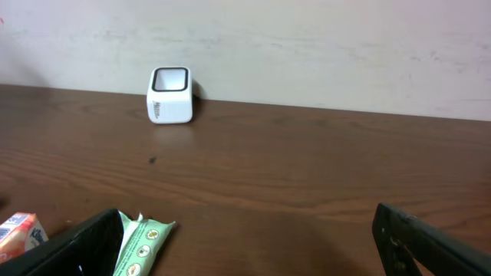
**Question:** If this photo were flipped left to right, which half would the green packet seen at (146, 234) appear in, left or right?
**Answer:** Right.

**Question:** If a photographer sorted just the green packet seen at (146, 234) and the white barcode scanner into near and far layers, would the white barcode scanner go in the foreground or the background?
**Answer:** The background.

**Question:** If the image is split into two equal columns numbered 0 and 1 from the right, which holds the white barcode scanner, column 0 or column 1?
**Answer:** Column 1.

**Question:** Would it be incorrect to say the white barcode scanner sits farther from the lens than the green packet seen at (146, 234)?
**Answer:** No.

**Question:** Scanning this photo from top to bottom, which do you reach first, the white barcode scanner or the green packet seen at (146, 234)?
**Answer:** The white barcode scanner.

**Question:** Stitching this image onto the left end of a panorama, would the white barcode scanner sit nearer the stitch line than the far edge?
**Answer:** No.

